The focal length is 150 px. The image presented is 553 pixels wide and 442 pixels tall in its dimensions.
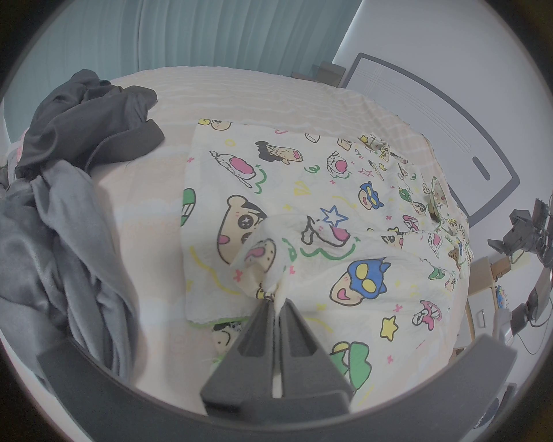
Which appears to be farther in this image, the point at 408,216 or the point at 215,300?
the point at 408,216

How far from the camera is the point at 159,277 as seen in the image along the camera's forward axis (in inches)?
3.00

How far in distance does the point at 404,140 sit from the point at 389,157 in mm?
370

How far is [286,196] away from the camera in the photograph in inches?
5.28

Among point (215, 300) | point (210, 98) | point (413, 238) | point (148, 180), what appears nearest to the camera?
point (215, 300)

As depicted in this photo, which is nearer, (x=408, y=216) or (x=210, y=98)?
(x=408, y=216)

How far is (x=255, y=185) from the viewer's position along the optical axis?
13.1 cm

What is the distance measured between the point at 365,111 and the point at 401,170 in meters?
0.504

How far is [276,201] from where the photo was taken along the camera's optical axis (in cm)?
12.5

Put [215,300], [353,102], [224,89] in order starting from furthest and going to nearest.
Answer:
[353,102] → [224,89] → [215,300]

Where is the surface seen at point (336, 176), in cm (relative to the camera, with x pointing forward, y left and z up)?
(17.7, -7.6, 5.7)

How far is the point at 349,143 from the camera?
0.233 metres

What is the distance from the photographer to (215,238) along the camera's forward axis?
0.303ft

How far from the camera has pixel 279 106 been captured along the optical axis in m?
0.296

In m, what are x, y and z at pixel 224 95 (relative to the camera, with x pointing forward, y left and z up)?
(0.269, 0.118, 0.288)

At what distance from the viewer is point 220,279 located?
0.270 feet

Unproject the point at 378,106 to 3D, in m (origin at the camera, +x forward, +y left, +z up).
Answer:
(0.568, -0.542, 0.608)

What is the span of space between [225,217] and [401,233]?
0.618 feet

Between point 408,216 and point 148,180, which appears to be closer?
point 148,180

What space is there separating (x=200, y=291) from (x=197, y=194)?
0.234ft

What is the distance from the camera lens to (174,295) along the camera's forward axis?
0.074m

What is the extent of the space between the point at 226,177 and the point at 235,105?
225 millimetres

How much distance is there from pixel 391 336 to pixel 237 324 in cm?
11.8
